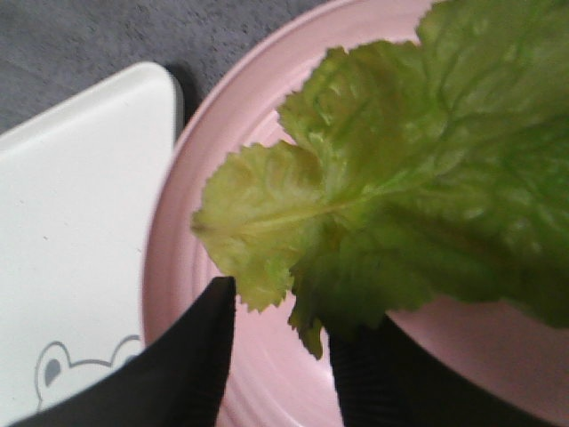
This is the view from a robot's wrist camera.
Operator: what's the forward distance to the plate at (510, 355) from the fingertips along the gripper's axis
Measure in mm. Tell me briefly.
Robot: Around 6 mm to go.
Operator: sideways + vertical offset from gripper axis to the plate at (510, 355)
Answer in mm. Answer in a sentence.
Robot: It's 68 mm right and 20 mm down in the gripper's frame.
